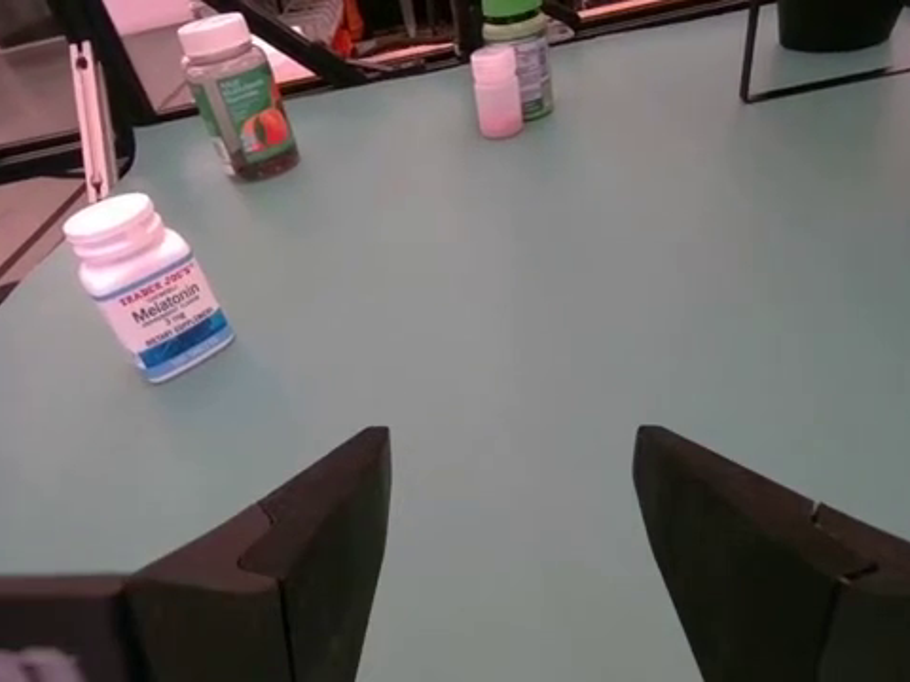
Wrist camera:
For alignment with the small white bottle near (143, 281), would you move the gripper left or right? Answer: Left
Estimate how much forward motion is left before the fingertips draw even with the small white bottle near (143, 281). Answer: 0.178 m
